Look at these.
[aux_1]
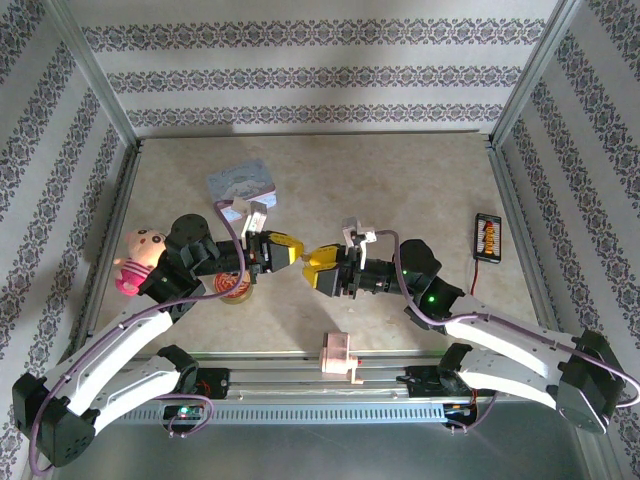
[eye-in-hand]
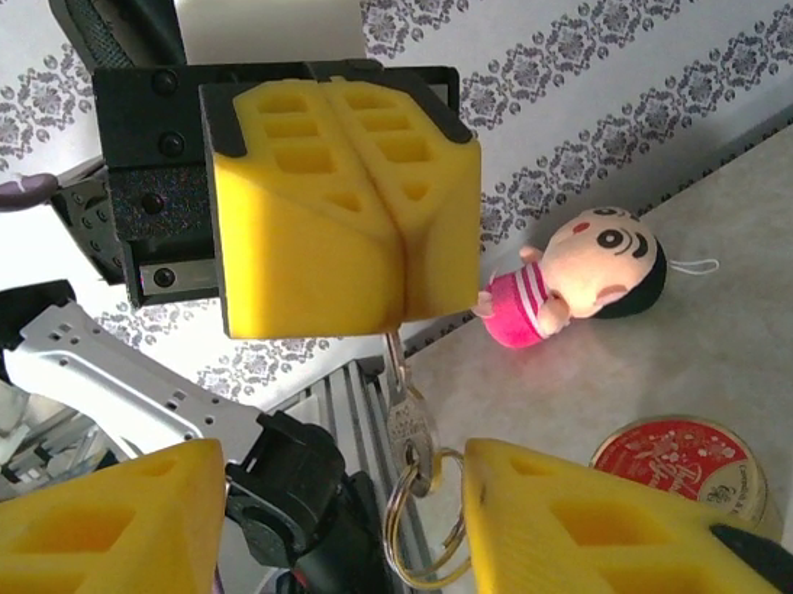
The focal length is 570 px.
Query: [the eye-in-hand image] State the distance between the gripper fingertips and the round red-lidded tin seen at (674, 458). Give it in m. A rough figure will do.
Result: About 0.34 meters.
